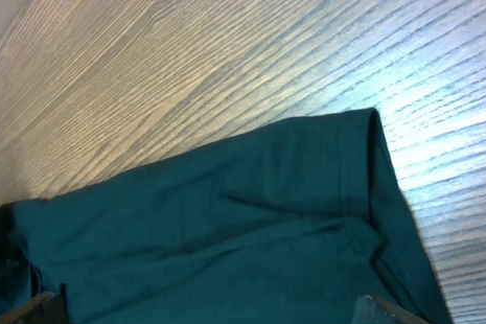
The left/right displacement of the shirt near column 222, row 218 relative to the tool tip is 11mm to the right.
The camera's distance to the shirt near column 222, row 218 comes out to 297mm.
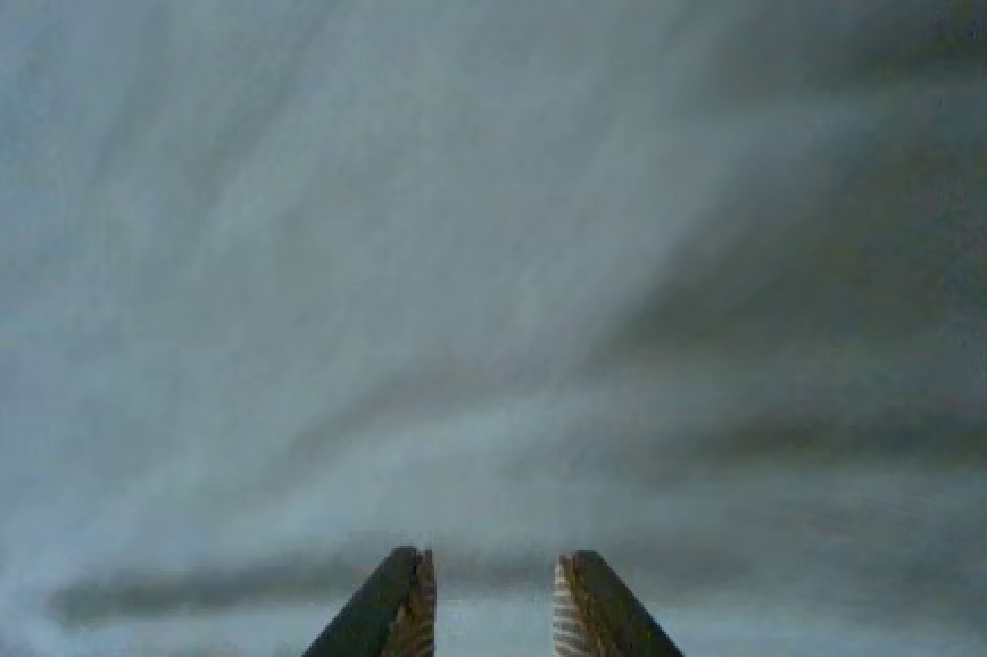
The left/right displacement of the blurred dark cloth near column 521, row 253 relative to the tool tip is 6mm to the right.
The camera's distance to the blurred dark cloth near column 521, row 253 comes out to 168mm.
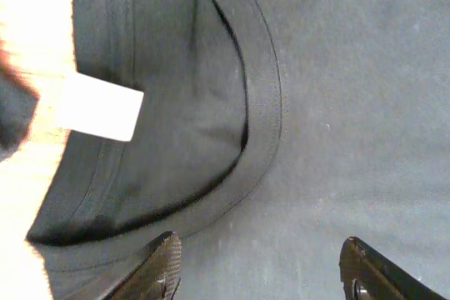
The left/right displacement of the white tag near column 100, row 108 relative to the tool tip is 90mm to the left.
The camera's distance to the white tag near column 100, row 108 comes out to 151mm.
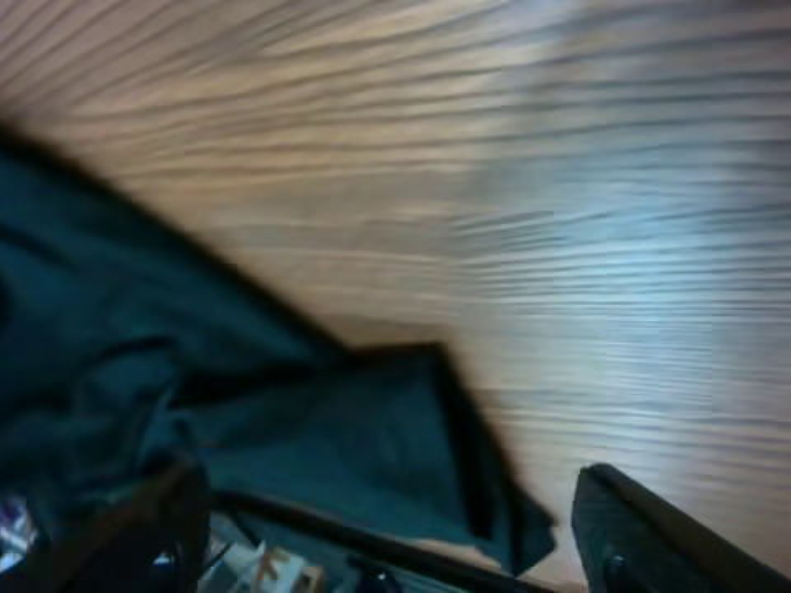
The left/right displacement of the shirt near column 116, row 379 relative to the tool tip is 191mm to the left.
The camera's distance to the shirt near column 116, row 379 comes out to 367mm.
